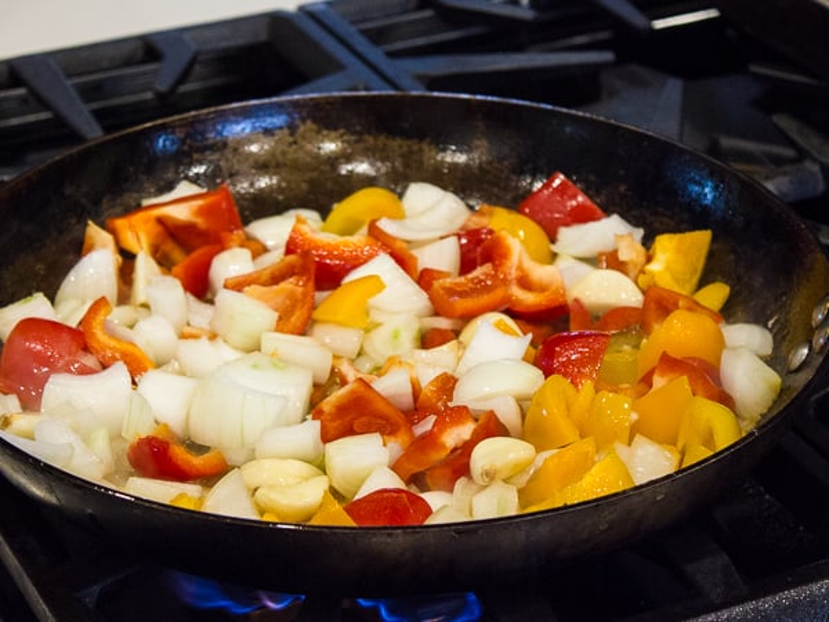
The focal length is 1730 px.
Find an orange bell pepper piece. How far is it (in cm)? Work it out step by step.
Pixel: (111, 343)
Endpoints: (86, 313), (143, 373)
Span in the image = sqrt((143 - 86)^2 + (373 - 313)^2) = 83 px
True span ≈ 2.9 cm
Distance from the camera = focal length * true span / span in the image = 1730 * 2.9 / 83 = 60.4 cm
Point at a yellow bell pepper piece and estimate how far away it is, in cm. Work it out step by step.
Pixel: (683, 340)
Endpoints: (640, 350), (721, 331)
Span in the image = sqrt((721 - 640)^2 + (350 - 331)^2) = 83 px
True span ≈ 2.8 cm
Distance from the camera = focal length * true span / span in the image = 1730 * 2.8 / 83 = 58.4 cm
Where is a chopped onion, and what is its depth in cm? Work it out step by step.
Pixel: (248, 401)
Endpoints: (188, 426), (310, 375)
Span in the image = sqrt((310 - 188)^2 + (426 - 375)^2) = 132 px
True span ≈ 4.3 cm
Distance from the camera = focal length * true span / span in the image = 1730 * 4.3 / 132 = 56.4 cm
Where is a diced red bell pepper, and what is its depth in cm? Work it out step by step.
Pixel: (177, 225)
Endpoints: (116, 239), (238, 212)
Span in the image = sqrt((238 - 116)^2 + (239 - 212)^2) = 125 px
True span ≈ 4.7 cm
Distance from the camera = focal length * true span / span in the image = 1730 * 4.7 / 125 = 65.0 cm
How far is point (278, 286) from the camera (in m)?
0.620
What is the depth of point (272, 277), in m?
0.635
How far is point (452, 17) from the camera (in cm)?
85.0
